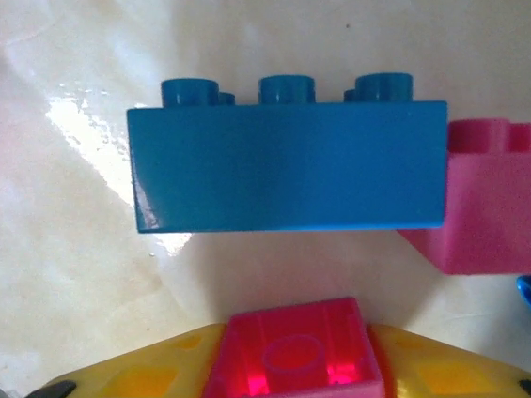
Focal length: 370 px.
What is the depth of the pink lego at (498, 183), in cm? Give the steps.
True span ≈ 2.4 cm
Endpoints: (498, 118), (498, 272)
Span in the image = 272 - 118 = 154 px
Depth = focal length * true span / span in the image = 370 * 2.4 / 154 = 5.8 cm
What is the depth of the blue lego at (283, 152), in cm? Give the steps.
True span ≈ 4.7 cm
Endpoints: (130, 155), (446, 150)
Span in the image = sqrt((446 - 130)^2 + (155 - 150)^2) = 316 px
Depth = focal length * true span / span in the image = 370 * 4.7 / 316 = 5.5 cm
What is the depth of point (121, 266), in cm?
9.1
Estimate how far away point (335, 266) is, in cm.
9.1
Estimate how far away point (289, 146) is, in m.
0.055
